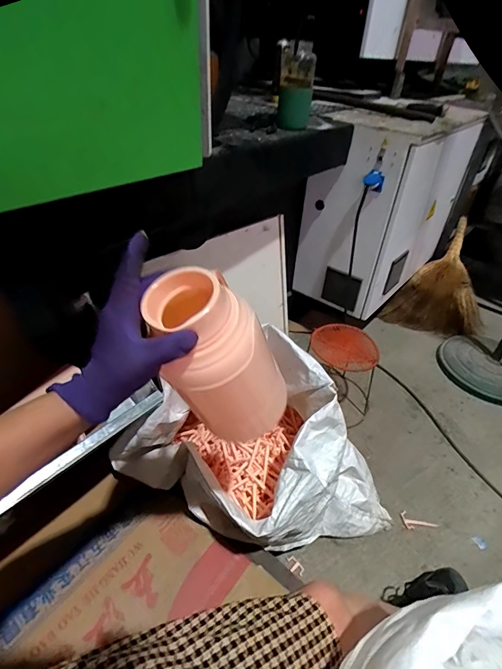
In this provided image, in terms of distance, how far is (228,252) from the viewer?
1.052m

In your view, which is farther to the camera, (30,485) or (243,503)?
(243,503)

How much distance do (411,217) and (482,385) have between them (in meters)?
0.684

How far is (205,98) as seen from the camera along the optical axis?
1.976 ft

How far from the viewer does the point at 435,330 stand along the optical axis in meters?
1.706

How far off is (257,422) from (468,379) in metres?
1.271

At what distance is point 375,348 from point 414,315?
2.025 feet

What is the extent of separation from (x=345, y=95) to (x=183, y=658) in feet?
5.672

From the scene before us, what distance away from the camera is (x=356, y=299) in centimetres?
136.5

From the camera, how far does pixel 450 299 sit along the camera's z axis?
67.16 inches

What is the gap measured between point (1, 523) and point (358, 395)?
3.644 feet

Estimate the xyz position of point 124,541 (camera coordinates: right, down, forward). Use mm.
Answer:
(-274, 448, 805)

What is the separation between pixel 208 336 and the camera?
1.178ft

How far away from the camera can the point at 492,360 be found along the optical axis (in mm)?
1446

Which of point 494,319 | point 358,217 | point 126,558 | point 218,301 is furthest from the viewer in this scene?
point 494,319

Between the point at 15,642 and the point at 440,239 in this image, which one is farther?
the point at 440,239

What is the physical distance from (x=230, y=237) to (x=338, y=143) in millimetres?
449

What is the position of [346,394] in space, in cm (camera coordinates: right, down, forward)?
(35.0, 22.1, 136.3)

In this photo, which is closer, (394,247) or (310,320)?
(394,247)

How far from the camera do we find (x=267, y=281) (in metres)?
1.238

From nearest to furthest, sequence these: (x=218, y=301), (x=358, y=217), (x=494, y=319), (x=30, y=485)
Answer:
1. (x=218, y=301)
2. (x=30, y=485)
3. (x=358, y=217)
4. (x=494, y=319)

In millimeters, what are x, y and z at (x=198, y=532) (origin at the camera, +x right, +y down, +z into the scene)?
(-115, 433, 812)

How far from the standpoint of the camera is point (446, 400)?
1382 millimetres
